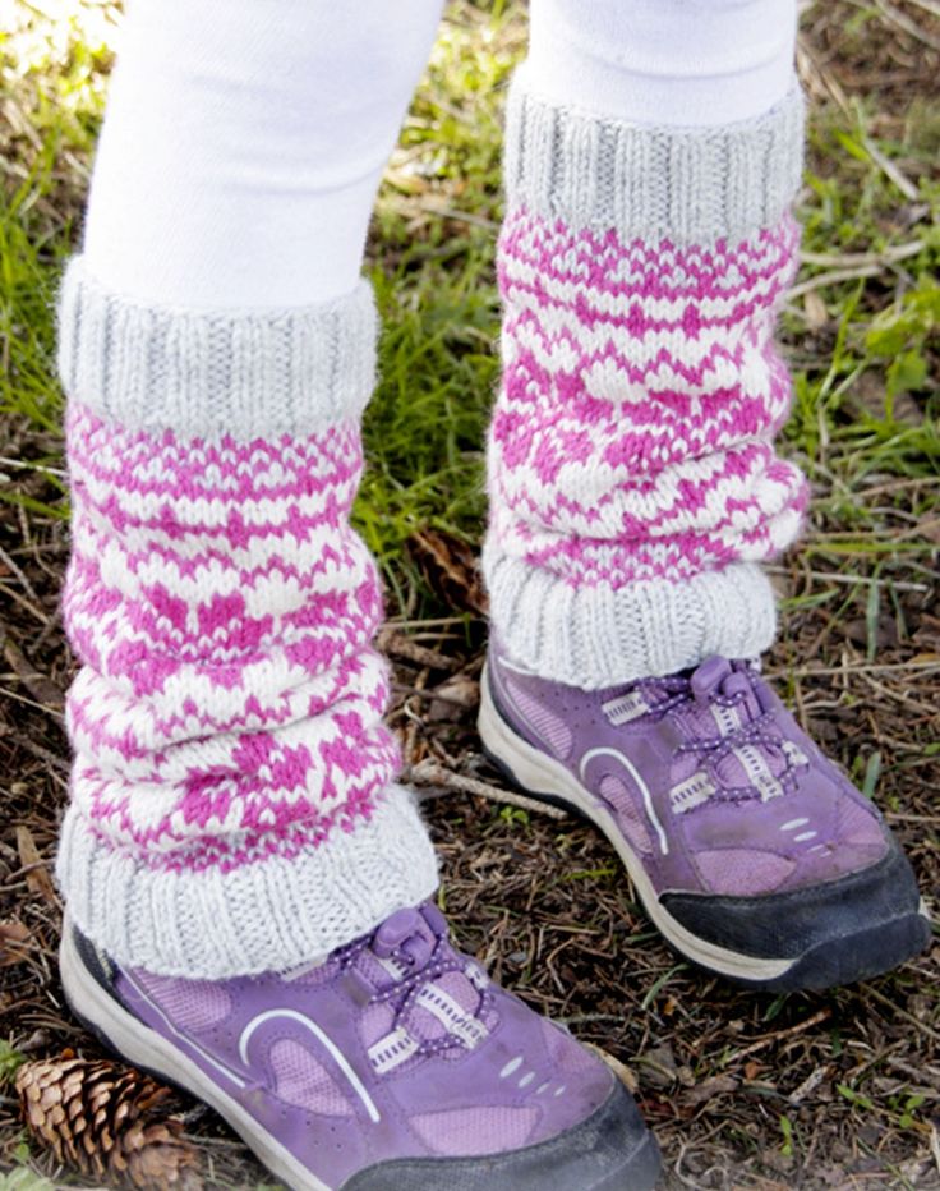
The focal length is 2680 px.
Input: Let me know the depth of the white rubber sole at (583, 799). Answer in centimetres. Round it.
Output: 106cm
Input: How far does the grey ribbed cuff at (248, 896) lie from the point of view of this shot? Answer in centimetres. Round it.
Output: 89cm
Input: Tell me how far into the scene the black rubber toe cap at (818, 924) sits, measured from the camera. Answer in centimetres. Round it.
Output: 97cm
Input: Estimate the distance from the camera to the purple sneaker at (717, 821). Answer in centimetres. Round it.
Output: 100cm
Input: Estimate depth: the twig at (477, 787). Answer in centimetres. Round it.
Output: 108cm
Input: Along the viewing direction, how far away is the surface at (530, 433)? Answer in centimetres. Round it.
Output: 100cm
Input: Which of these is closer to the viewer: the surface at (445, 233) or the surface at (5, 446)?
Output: the surface at (5, 446)
